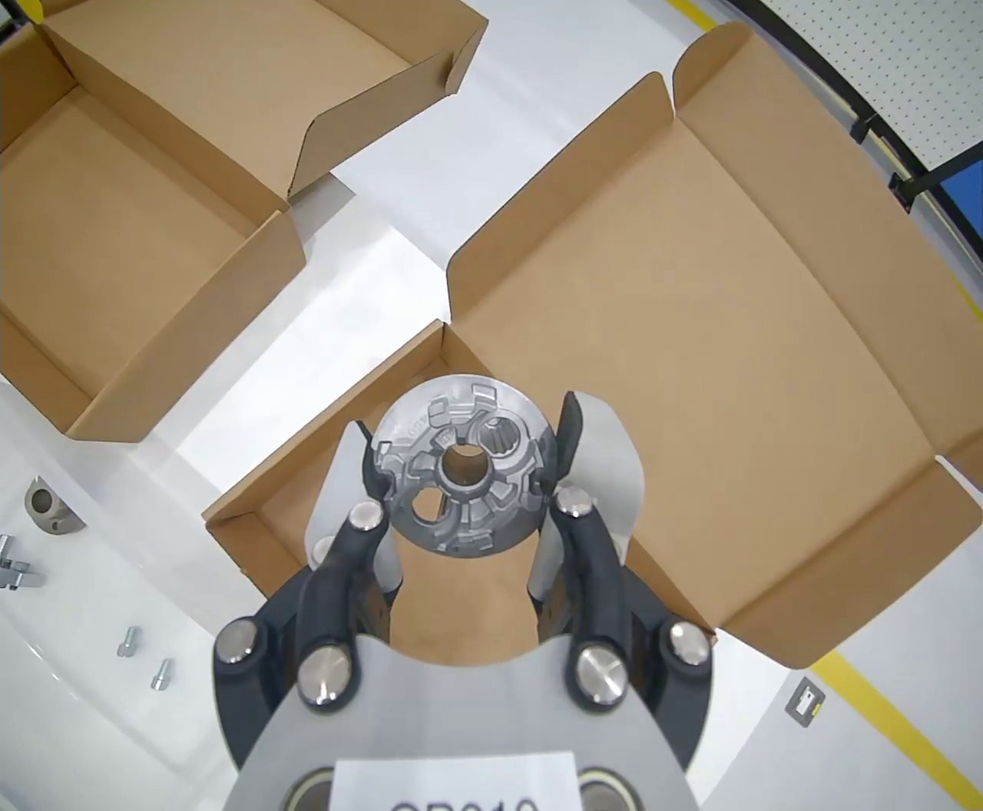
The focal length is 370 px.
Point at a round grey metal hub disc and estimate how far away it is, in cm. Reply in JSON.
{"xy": [465, 475], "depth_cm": 11.4}
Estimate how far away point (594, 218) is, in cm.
23.1
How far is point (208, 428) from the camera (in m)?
0.297
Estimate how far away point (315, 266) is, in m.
0.325
